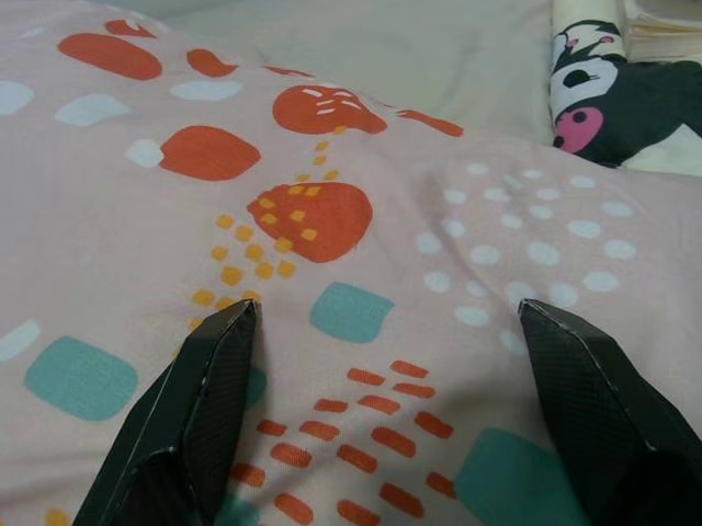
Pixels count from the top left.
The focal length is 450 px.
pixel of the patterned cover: [362, 220]
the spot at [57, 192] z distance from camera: 123 mm
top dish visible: No
